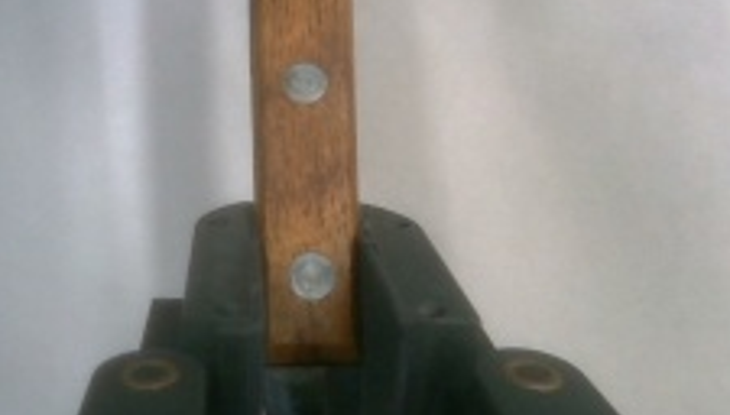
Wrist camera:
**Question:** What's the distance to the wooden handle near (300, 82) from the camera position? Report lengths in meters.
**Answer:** 0.081 m

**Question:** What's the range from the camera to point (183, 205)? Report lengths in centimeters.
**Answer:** 14.6 cm

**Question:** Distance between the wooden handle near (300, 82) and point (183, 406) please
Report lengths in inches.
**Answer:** 1.5 in

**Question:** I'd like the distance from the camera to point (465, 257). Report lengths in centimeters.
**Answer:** 15.7 cm

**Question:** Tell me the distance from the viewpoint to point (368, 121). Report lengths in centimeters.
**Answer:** 16.2 cm

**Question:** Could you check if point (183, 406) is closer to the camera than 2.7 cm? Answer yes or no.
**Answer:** No

